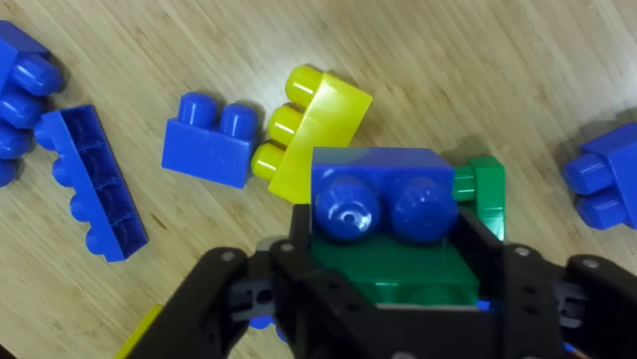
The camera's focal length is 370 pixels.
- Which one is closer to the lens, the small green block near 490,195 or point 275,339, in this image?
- The small green block near 490,195
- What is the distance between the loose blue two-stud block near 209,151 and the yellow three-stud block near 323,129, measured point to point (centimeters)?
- 8.4 centimeters
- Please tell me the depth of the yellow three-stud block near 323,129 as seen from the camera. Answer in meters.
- 0.249 meters
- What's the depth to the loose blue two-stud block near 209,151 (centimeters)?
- 26.3 centimeters
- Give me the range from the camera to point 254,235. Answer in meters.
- 0.318 meters
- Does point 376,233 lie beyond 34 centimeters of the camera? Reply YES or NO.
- NO
